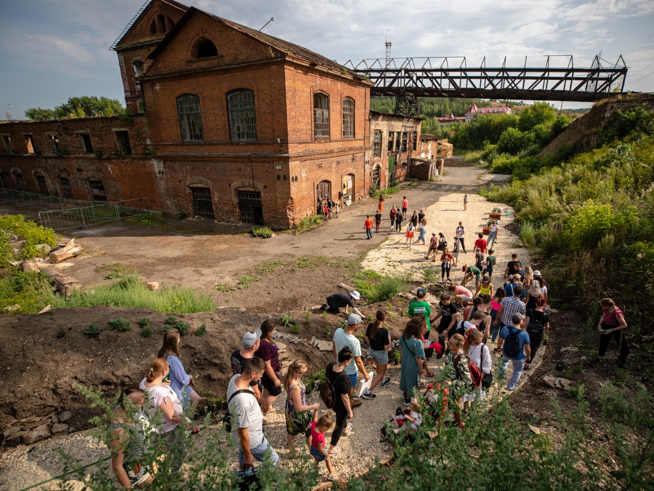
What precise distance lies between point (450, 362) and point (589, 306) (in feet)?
18.4

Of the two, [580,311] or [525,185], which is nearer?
[580,311]

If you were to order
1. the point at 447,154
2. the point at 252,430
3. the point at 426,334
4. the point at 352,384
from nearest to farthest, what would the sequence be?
the point at 252,430
the point at 352,384
the point at 426,334
the point at 447,154

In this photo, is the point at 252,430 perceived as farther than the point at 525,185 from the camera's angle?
No

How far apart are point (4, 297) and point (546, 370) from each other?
1267cm

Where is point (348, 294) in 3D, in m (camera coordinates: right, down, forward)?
(0.54, 1.22, 8.19)

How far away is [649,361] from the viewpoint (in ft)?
18.9

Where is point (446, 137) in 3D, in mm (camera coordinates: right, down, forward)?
(22995, -20730, 62842)

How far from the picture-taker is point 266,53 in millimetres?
14590

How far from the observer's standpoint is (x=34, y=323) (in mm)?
6213

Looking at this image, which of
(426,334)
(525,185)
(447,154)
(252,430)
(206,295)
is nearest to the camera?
(252,430)

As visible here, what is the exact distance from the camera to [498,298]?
7.02m

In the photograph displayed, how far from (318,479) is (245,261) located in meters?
9.64

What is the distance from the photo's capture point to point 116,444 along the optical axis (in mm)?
3043

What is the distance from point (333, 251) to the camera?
13.9 meters

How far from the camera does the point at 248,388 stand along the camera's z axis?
3.87m

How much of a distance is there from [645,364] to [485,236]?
927 cm

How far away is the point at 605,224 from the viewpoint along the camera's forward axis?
366 inches

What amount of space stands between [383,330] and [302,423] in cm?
201

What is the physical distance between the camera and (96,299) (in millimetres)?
8635

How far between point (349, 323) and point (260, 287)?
622 centimetres

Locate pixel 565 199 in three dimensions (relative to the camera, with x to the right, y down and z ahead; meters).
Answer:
(10.58, -2.04, 14.33)

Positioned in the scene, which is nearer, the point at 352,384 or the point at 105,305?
the point at 352,384
